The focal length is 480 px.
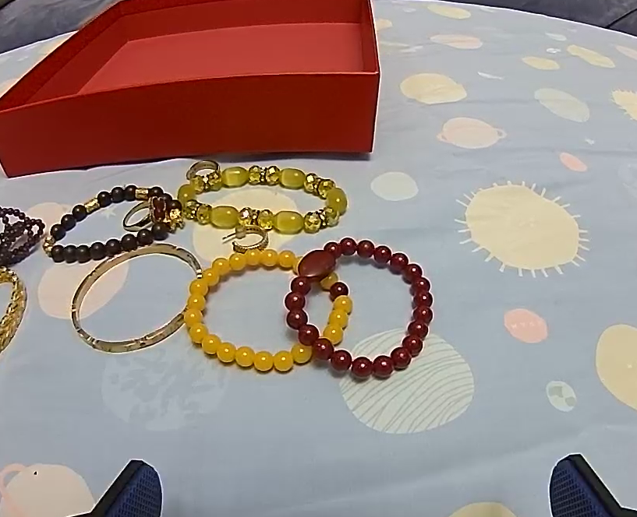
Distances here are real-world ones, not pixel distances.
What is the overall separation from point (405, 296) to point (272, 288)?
5.6cm

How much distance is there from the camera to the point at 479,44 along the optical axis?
0.404 m

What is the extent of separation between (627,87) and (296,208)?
35.2 centimetres

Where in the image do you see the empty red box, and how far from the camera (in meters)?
[197, 118], 0.252 meters

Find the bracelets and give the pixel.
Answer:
[244,310]

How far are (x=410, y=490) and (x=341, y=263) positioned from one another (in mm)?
104

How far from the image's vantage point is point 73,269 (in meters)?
0.216

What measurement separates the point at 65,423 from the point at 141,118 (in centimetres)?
16.6

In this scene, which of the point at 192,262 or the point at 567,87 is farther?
the point at 567,87

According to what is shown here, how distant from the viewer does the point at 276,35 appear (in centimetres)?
41.1

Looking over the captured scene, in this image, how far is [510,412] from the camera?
0.160 meters

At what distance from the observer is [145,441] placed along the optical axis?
15.6cm

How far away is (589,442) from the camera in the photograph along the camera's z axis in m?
0.148

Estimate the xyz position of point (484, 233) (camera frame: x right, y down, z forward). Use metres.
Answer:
(0.080, -0.013, 0.226)

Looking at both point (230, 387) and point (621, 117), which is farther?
point (621, 117)

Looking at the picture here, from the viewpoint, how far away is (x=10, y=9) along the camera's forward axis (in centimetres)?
90.7

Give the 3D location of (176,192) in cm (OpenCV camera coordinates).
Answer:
(-7.7, -3.7, 25.3)

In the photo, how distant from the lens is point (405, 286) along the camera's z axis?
204mm

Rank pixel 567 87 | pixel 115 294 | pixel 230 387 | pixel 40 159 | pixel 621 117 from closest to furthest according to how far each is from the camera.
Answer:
pixel 230 387
pixel 115 294
pixel 40 159
pixel 621 117
pixel 567 87
